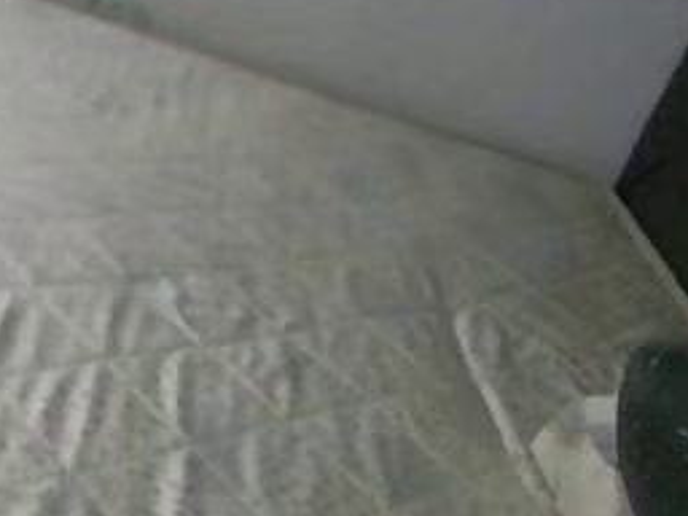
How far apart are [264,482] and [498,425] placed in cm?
25.2

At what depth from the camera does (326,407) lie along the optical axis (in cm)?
81.1

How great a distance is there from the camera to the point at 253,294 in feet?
3.01

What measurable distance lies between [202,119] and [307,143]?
0.13 metres

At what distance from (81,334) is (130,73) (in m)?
0.56

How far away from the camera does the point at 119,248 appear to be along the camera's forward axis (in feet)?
2.93

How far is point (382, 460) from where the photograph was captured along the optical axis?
782 mm

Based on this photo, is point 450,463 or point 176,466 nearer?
point 176,466

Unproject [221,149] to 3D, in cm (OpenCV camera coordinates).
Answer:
(-13.1, -11.5, 116.3)

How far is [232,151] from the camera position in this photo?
1.17m

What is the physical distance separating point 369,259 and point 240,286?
184mm

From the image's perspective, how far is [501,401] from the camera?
92.4 centimetres

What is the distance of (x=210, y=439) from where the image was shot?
0.72 meters

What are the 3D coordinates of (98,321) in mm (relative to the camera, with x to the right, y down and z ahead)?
(-180, 46, 789)

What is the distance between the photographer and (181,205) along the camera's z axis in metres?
1.01

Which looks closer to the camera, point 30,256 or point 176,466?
point 176,466

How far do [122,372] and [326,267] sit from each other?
305mm

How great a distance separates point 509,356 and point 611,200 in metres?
0.54

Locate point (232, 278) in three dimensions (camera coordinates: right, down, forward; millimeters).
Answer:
(-95, 17, 927)

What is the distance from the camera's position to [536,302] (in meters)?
1.12
